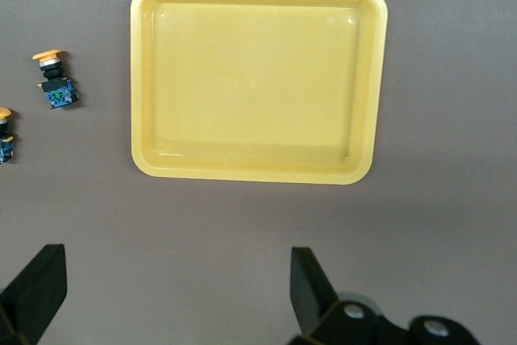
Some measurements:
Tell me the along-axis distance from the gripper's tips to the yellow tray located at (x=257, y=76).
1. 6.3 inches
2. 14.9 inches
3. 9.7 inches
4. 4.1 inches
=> 2
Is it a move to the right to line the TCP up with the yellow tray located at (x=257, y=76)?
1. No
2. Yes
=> 2
